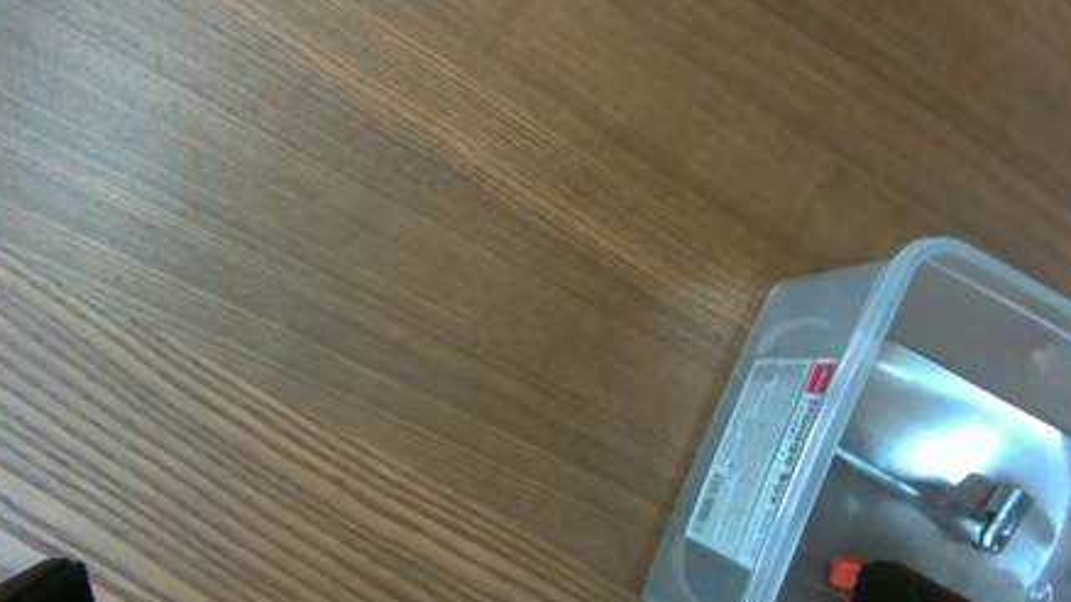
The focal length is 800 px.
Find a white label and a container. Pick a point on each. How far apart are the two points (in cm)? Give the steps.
White label: at (766, 427), depth ~ 30.3 cm
Container: at (925, 365), depth ~ 37.7 cm
Difference in the image plane ~ 10.5 cm
Depth difference = 37.7 - 30.3 = 7.4 cm
Total distance = sqrt(difference in the image plane**2 + depth difference**2) = sqrt(10.5**2 + 7.4**2) = 12.8 cm
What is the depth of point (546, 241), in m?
0.34
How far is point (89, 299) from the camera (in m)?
0.31
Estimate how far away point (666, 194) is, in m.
0.35
